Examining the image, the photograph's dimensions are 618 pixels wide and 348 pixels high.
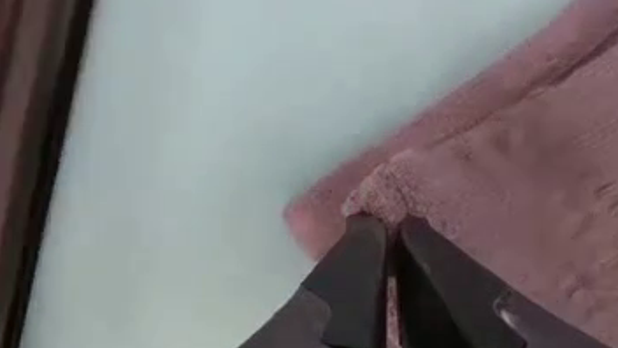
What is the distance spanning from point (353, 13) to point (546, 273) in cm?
7.4

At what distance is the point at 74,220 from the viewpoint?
149 mm

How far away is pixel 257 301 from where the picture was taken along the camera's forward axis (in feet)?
0.475

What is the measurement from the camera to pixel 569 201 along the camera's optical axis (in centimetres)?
12.0

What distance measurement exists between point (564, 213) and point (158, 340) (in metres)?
0.103

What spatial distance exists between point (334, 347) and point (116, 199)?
0.101 meters

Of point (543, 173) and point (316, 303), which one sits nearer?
point (316, 303)

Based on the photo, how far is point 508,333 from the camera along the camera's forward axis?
0.206 ft

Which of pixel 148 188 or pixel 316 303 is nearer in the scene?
pixel 316 303

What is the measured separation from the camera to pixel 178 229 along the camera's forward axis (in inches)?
5.76

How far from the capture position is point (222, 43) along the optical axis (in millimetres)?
141

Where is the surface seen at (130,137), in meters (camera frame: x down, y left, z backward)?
(-0.009, 0.045, -0.146)

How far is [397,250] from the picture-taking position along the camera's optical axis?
95 millimetres

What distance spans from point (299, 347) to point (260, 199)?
0.083m

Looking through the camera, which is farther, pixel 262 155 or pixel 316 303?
pixel 262 155

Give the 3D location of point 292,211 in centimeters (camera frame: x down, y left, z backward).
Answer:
(0.9, 0.4, -13.7)

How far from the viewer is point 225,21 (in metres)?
0.140

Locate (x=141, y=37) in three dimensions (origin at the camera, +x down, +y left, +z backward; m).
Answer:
(-0.034, 0.042, -0.144)

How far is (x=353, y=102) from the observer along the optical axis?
0.449ft

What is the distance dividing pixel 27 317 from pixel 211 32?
0.088 meters

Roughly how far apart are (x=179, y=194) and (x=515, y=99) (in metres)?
0.084
